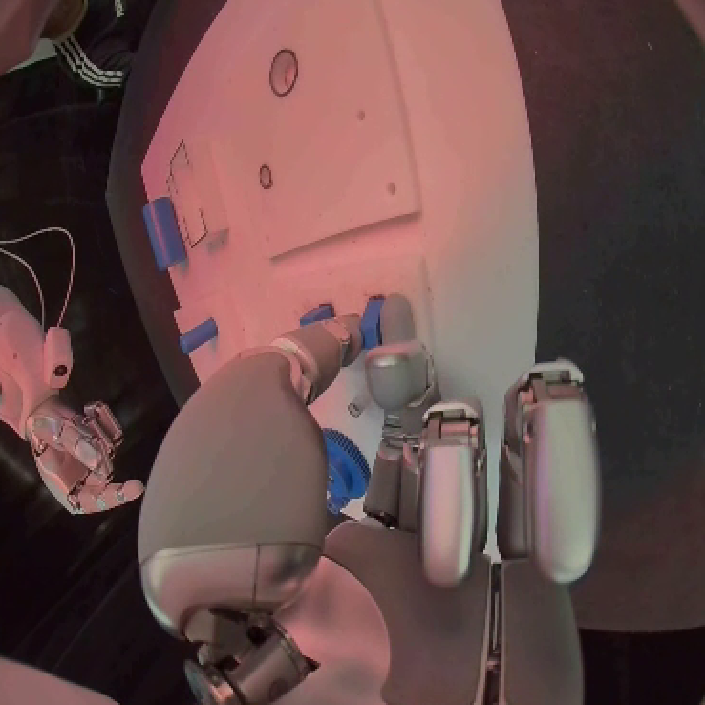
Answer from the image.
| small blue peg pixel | [369, 320] |
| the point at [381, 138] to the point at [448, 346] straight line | 87 millimeters. |
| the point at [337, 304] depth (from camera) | 149 millimeters. |
